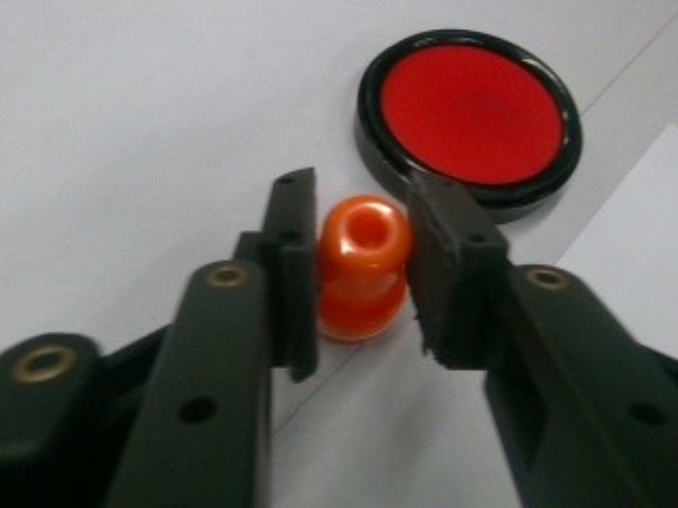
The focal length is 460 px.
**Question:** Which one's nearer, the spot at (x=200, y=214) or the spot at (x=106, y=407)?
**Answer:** the spot at (x=106, y=407)

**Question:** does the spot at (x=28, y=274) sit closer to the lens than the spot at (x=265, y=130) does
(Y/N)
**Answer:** Y

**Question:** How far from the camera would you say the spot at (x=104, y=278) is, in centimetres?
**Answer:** 11.6 cm

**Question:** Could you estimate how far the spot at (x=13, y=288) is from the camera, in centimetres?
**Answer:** 11.2 cm

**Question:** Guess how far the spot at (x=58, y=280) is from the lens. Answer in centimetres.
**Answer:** 11.4 cm

